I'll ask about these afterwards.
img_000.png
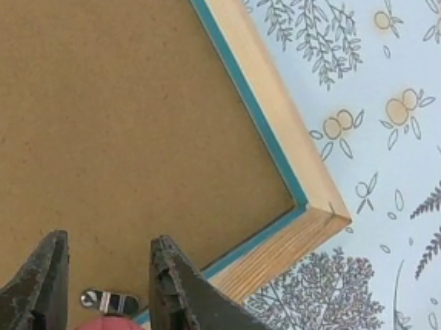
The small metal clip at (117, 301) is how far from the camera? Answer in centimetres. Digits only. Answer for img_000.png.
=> 22.1
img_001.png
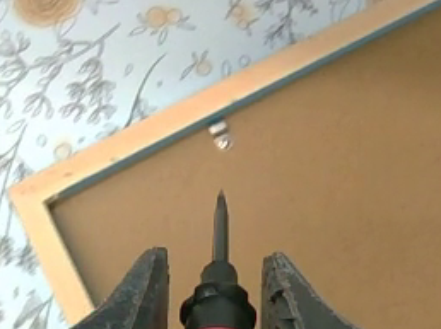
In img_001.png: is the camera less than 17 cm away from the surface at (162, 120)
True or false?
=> False.
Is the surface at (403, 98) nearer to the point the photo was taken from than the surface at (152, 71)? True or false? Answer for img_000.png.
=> False.
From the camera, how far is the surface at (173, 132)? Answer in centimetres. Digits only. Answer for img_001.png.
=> 34.2
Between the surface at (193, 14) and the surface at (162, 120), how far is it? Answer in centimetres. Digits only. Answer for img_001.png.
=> 7.6
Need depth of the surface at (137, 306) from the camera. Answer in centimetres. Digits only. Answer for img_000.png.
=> 22.6
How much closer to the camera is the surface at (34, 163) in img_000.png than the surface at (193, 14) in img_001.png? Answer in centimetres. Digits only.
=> 17.4
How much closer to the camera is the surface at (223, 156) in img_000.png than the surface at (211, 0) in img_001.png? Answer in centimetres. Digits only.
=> 14.2
